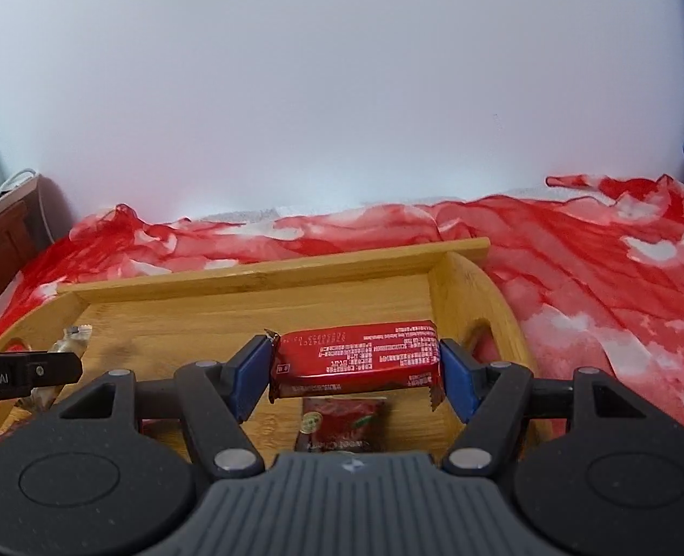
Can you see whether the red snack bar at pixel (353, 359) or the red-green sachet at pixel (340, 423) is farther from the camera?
the red-green sachet
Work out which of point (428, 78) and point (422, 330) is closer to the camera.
point (422, 330)
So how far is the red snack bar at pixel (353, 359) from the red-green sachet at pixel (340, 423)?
about 5cm
